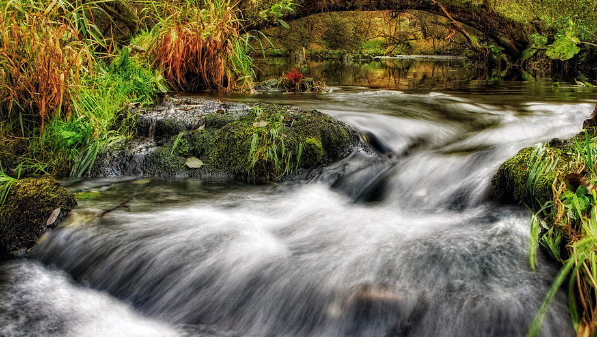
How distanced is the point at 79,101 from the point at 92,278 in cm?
217

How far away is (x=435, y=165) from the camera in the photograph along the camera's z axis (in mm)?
3865

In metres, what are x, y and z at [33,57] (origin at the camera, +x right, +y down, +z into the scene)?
(-2.11, -0.88, 3.74)

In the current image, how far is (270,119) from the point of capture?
421 centimetres

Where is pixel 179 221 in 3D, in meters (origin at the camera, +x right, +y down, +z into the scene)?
(-0.76, 0.34, 3.01)

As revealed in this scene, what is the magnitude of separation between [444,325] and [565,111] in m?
4.58

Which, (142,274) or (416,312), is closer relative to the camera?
(416,312)

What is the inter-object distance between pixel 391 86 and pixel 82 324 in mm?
7972

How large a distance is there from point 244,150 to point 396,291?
2213 millimetres

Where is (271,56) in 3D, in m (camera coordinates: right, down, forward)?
(-1.20, -4.91, 20.40)

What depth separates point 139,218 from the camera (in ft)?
10.00

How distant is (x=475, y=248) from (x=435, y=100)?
4.76 metres

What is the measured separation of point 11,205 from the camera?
285cm

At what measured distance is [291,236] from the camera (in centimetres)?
285

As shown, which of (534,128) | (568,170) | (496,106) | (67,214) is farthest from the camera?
(496,106)

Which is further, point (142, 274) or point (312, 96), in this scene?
point (312, 96)

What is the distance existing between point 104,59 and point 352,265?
467 centimetres

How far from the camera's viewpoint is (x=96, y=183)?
12.4 feet

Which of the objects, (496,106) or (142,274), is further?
(496,106)

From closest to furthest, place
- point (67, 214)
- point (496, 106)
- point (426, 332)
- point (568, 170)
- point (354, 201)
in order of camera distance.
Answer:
point (426, 332)
point (568, 170)
point (67, 214)
point (354, 201)
point (496, 106)

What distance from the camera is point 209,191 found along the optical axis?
145 inches

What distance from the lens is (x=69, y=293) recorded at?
7.74ft

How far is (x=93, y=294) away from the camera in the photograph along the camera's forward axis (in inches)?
93.7
